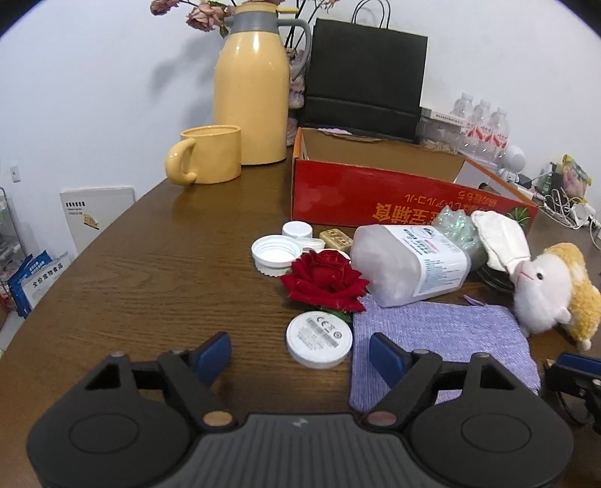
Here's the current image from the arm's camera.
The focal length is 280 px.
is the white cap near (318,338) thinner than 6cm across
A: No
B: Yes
B
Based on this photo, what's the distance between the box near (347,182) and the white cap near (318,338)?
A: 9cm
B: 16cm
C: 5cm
B
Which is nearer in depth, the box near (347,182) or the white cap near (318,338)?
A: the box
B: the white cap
B
